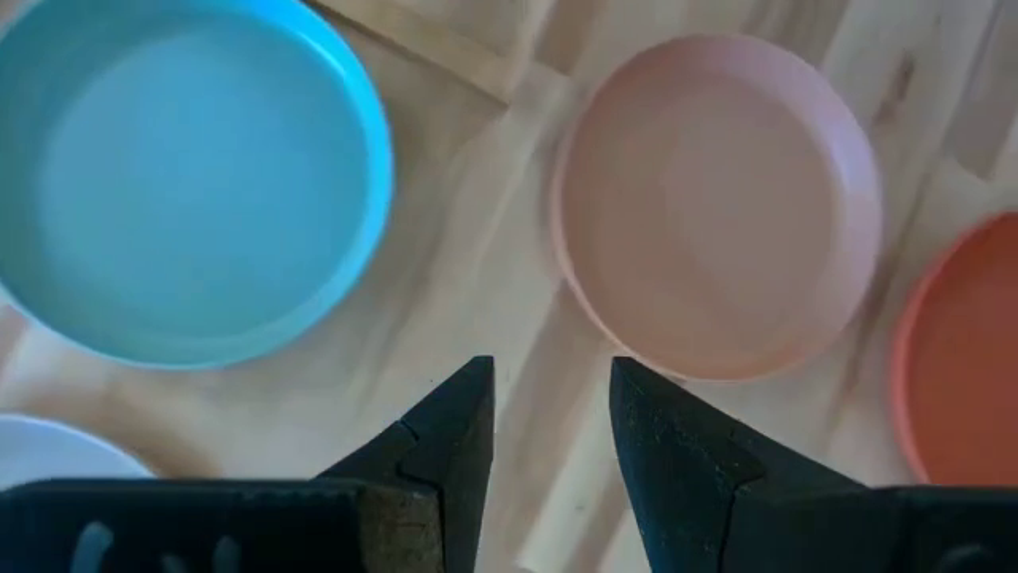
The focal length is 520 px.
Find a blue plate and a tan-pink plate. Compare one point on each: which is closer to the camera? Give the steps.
Blue plate: at (196, 148), depth: about 25.1 cm
Tan-pink plate: at (716, 183), depth: about 29.1 cm
Compare the depths: 25.1 < 29.1
Closer to the camera: blue plate
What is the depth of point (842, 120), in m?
0.289
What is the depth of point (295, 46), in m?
0.258
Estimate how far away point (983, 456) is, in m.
0.304
